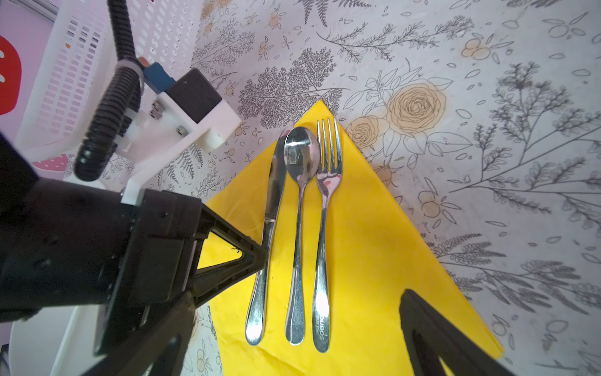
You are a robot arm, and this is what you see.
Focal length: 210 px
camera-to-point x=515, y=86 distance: 0.134 m
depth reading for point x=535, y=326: 0.110 m
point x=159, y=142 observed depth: 0.136 m
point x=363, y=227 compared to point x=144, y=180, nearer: point x=144, y=180
